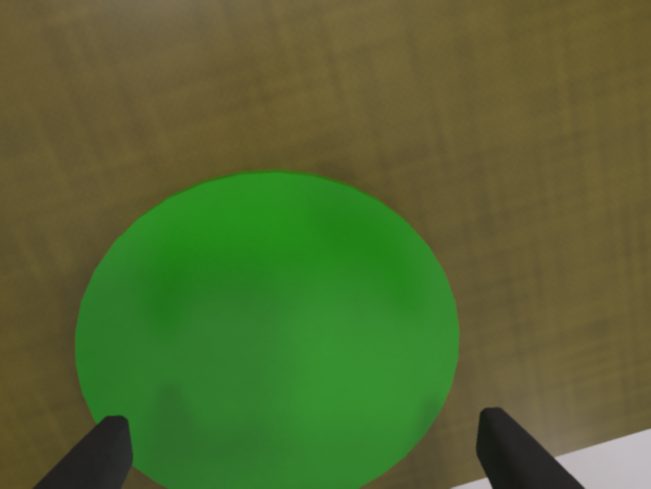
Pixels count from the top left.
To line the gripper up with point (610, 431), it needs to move 4 inches to the right.
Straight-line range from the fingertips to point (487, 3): 4 inches.
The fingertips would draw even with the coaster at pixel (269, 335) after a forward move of 1 inch.
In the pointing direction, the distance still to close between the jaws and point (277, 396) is 1 inch.
